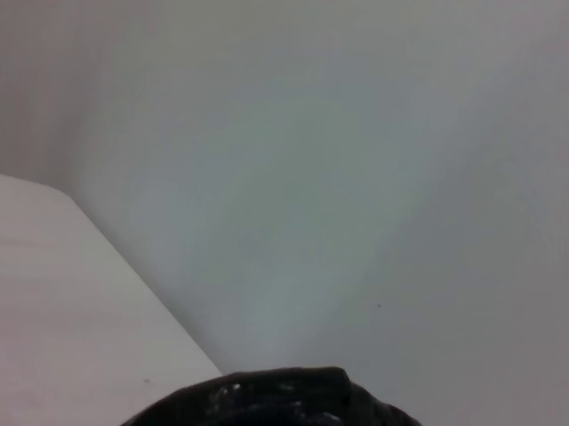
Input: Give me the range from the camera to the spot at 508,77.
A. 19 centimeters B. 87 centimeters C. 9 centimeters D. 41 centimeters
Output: D
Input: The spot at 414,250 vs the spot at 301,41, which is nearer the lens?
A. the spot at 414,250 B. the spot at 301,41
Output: A
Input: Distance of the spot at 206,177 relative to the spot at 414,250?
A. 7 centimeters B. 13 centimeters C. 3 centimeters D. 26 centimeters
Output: D
